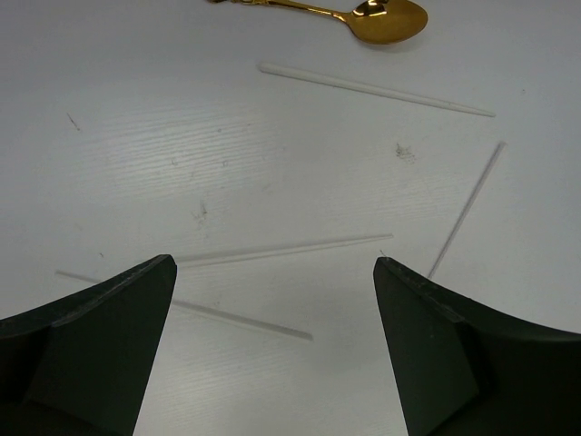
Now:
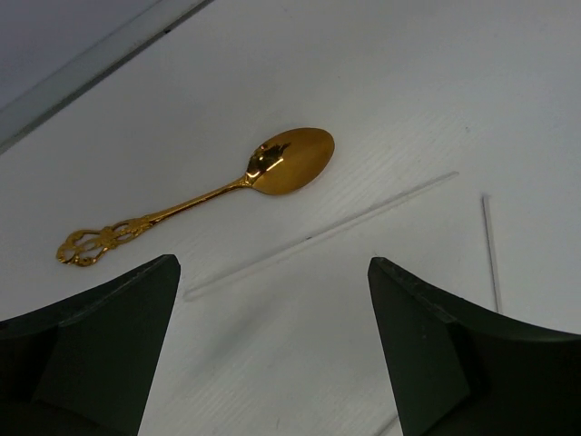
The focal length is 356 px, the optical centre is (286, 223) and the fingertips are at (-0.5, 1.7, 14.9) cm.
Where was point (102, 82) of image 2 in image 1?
out of view
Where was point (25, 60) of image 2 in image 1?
out of view
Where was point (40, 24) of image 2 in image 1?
out of view
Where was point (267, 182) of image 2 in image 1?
[362, 24]
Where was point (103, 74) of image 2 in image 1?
out of view
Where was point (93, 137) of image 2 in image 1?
out of view
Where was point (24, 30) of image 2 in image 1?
out of view
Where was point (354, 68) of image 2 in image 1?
out of view
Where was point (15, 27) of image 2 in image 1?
out of view
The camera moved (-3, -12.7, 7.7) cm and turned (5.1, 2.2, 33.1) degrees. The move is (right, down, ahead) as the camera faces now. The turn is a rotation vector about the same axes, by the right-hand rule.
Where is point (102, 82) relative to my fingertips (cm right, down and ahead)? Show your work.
Same point in image 1: out of view, so can't triangulate
Estimated depth ≈ 26.3 cm
Right of the camera ≈ -13.8 cm
Down from the camera ≈ -10.6 cm
Offset = (right, down, depth) - fingertips = (-13.8, -10.6, 26.3) - (-0.5, 1.7, 14.9) = (-13.3, -12.3, 11.4) cm
Between the fingers? no
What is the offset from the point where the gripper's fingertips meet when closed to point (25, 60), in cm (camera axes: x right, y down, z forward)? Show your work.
Same point in image 1: out of view, so can't triangulate
Estimated depth ≈ 24.8 cm
Right of the camera ≈ -18.4 cm
Down from the camera ≈ -11.5 cm
Offset = (right, down, depth) - fingertips = (-18.4, -11.5, 24.8) - (-0.5, 1.7, 14.9) = (-17.9, -13.2, 9.9) cm
Between the fingers? no
